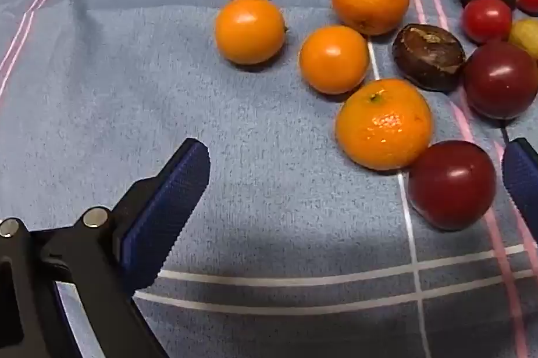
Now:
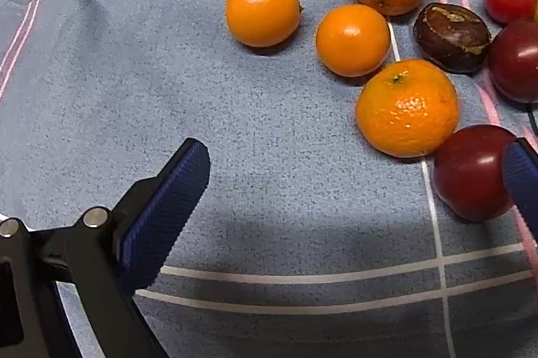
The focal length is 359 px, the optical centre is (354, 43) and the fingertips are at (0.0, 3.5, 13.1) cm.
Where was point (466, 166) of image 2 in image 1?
[440, 178]
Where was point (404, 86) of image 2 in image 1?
[381, 104]
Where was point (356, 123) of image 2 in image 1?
[337, 138]
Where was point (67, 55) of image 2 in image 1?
[63, 67]
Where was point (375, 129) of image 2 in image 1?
[354, 143]
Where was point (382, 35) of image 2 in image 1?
[361, 55]
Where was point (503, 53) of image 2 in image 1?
[477, 73]
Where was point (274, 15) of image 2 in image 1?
[261, 34]
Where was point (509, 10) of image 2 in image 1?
[485, 30]
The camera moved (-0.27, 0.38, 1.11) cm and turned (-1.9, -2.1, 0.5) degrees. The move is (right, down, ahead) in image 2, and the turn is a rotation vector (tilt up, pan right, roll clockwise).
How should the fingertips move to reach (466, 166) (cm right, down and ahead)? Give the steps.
Same point in image 1: (440, 178)
Lens distortion: too large to triangulate
Estimated depth ~ 11.8 cm
Right of the camera ~ 4.0 cm
Down from the camera ~ 4.4 cm
From the fingertips = (right, down, depth) - fingertips = (4.0, 4.4, 11.8) - (0.0, 3.5, 13.1) = (4.0, 0.9, -1.3) cm
Between the fingers? maybe
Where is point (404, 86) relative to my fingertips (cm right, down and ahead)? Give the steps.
Same point in image 1: (381, 104)
Lens distortion: small
Without the rotation = (381, 104) rotated by (1.9, 2.1, -0.5) degrees = (395, 92)
Parallax in x = 395 - 404 = -9 px, too small to triangulate
Estimated depth ~ 13.9 cm
Right of the camera = (x - centre x) * depth / focal length = (404 - 354) * 13.9 / 359 = 1.9 cm
Down from the camera = (y - centre y) * depth / focal length = (86 - 43) * 13.9 / 359 = 1.7 cm
From the fingertips = (right, down, depth) - fingertips = (1.9, 1.7, 13.9) - (0.0, 3.5, 13.1) = (1.9, -1.8, 0.8) cm
Between the fingers? maybe
